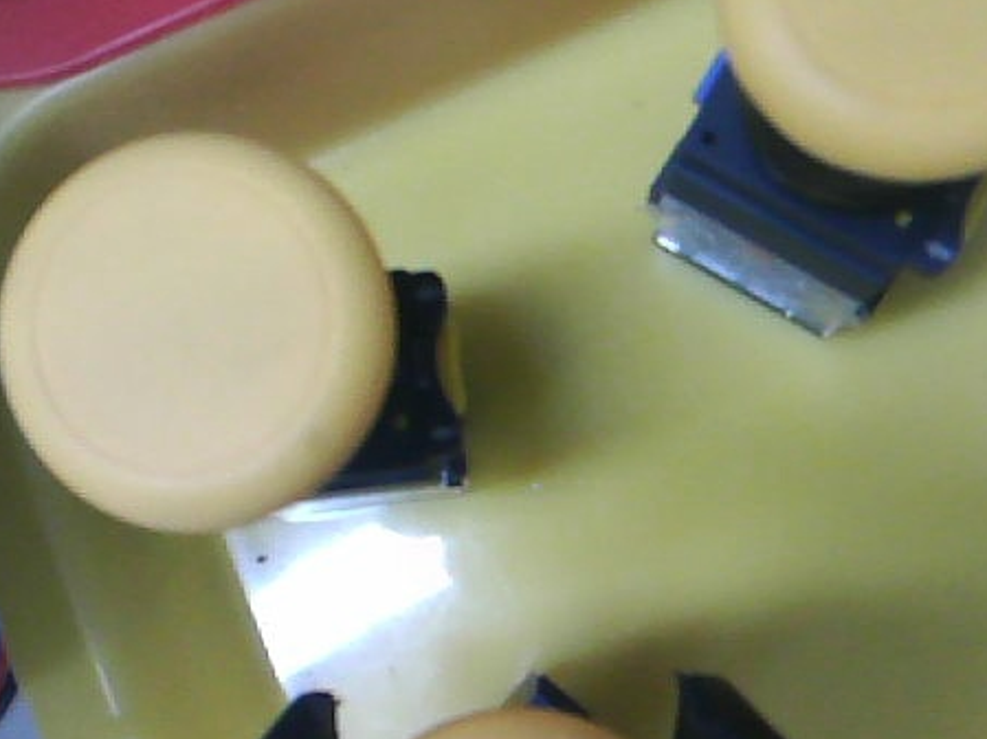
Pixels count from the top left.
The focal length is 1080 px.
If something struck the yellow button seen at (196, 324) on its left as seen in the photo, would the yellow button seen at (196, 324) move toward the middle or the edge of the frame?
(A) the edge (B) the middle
B
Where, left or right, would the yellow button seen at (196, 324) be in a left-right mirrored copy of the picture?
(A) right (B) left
A
